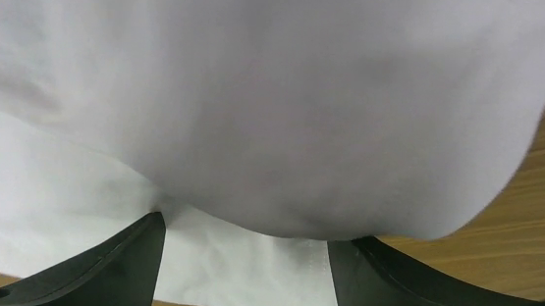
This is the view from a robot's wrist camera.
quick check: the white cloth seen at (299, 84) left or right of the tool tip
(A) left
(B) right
B
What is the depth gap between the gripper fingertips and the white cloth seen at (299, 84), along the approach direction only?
0.3 in
